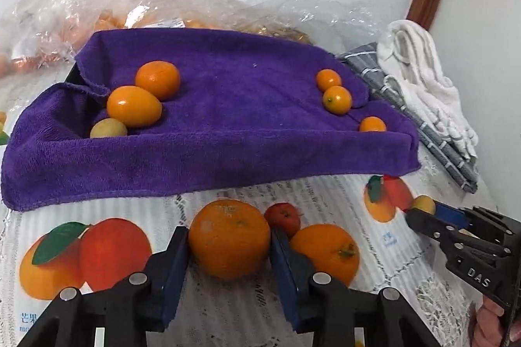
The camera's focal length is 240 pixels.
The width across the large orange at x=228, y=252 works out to 4 cm.
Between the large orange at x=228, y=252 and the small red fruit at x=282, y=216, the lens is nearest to the large orange.
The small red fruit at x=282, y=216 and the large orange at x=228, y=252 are 5 cm apart.
